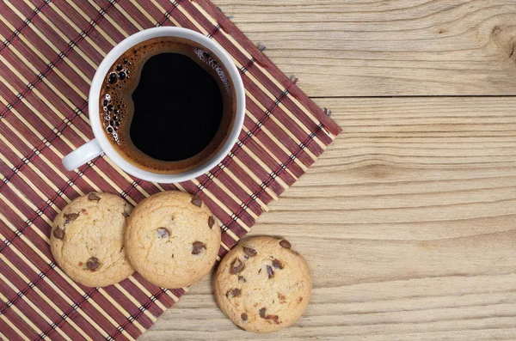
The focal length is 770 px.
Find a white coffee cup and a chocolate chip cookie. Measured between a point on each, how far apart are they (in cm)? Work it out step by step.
White coffee cup: pixel (99, 128), depth ≈ 42.8 cm
Chocolate chip cookie: pixel (262, 284), depth ≈ 48.5 cm
Difference in the image plane ≈ 13.2 cm
Depth difference = 48.5 - 42.8 = 5.7 cm
Straight-line distance = √(difference in the image plane² + depth difference²) = √(13.2² + 5.7²) = 14.4 cm
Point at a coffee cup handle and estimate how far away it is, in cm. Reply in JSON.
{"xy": [82, 155], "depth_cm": 42.0}
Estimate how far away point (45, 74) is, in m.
0.487
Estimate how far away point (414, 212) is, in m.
0.511
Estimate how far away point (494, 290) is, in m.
0.517
